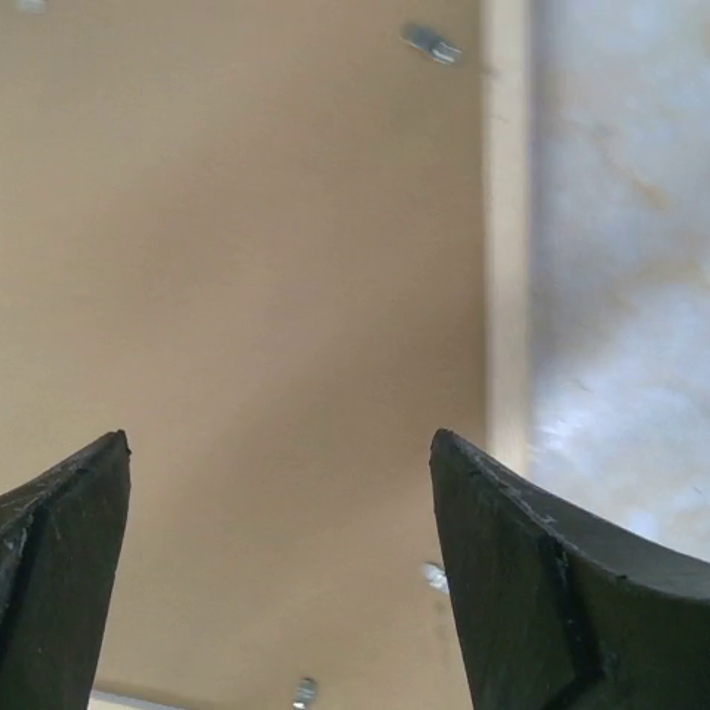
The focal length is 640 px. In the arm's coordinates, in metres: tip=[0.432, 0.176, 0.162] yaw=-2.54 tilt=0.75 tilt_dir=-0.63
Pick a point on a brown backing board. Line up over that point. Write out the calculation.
Brown backing board: at (203, 203)
Where the gripper would land: (384, 351)
Offset right in the picture ≈ -0.087 m
Offset up in the picture ≈ 0.066 m
Picture right, in the arm's axes = (cos(yaw), sin(yaw)) = (cos(-2.54), sin(-2.54)) = (-0.824, -0.566)
Picture up, in the arm's axes = (-sin(yaw), cos(yaw)) = (0.566, -0.824)
Move = offset right · picture right + offset up · picture up = -0.087 · (-0.824, -0.566) + 0.066 · (0.566, -0.824) = (0.109, -0.005) m
New position = tip + move = (0.432, 0.176) + (0.109, -0.005) = (0.541, 0.171) m
Length of the move = √(0.109² + (-0.005)²) = 0.109 m
Already lined up (within 0.02 m)? 0.109 ≥ 0.02, so no
